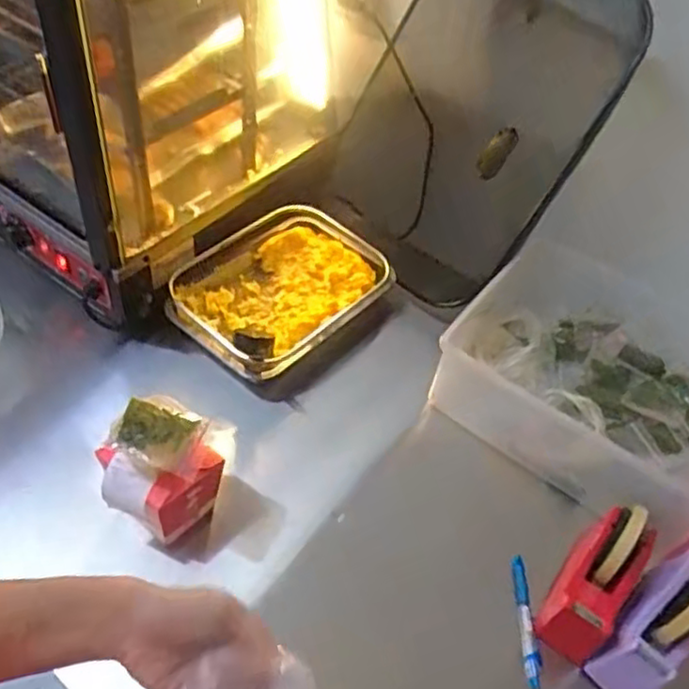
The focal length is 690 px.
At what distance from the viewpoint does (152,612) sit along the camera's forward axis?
0.459 meters

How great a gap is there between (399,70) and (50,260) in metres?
0.623

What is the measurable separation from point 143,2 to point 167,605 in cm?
63.0

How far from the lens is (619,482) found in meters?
0.813

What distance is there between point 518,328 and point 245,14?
0.558m

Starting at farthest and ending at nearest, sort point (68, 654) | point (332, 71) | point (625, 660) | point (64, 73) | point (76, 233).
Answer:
point (332, 71) > point (76, 233) > point (64, 73) > point (625, 660) > point (68, 654)

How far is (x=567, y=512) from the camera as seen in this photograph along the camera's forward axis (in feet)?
2.800

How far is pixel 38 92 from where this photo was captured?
0.919 m

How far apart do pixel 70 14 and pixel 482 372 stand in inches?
22.97

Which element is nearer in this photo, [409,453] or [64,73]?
[64,73]

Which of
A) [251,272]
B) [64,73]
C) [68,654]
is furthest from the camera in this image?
[251,272]

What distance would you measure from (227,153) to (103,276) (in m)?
0.301

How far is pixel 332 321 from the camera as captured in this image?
930 millimetres

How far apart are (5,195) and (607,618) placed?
2.944 ft

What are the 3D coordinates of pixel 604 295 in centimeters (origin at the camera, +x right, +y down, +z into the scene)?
(36.2, -6.7, 99.7)

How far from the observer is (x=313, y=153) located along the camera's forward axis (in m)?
1.097

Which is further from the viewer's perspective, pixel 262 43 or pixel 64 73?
pixel 262 43

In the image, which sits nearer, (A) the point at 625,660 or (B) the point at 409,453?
(A) the point at 625,660

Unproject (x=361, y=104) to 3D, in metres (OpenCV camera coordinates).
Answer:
(0.024, -0.388, 1.134)

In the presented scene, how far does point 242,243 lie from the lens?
1.004m

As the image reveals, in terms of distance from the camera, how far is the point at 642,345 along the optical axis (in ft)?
3.296

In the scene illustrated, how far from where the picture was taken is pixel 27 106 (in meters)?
0.963

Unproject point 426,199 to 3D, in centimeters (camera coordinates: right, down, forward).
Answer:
(13.7, -24.8, 120.2)
